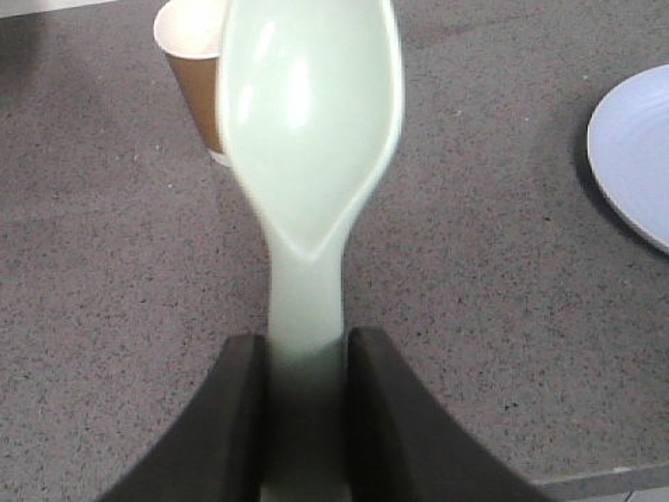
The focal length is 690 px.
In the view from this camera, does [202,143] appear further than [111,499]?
Yes

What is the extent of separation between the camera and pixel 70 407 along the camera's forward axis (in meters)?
0.466

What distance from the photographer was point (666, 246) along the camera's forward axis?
48.0 centimetres

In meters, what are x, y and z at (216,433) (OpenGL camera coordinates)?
(-0.014, -0.022, -0.085)

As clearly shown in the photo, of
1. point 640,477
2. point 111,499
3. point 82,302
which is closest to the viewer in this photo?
point 111,499

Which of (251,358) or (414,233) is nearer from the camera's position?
(251,358)

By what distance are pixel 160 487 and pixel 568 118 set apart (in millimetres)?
582

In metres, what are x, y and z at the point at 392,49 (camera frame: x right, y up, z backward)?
(0.012, 0.041, -0.138)

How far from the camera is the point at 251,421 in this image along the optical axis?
92 millimetres

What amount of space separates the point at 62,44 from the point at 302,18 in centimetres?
66.2

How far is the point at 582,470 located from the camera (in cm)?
39.9

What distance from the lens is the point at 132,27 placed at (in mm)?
731

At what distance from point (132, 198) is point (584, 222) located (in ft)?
1.189

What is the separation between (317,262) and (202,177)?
48.4 centimetres

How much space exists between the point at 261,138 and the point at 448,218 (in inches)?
15.03

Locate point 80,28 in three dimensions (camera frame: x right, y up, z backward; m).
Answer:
(-0.279, 0.244, -0.736)

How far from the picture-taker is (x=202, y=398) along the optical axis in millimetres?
94

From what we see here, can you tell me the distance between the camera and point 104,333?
499mm

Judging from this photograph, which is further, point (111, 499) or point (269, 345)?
point (269, 345)

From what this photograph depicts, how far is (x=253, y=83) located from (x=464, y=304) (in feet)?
1.137

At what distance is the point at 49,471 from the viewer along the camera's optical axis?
0.442 metres

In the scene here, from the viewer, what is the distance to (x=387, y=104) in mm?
135

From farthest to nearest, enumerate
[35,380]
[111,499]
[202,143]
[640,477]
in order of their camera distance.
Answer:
1. [202,143]
2. [35,380]
3. [640,477]
4. [111,499]
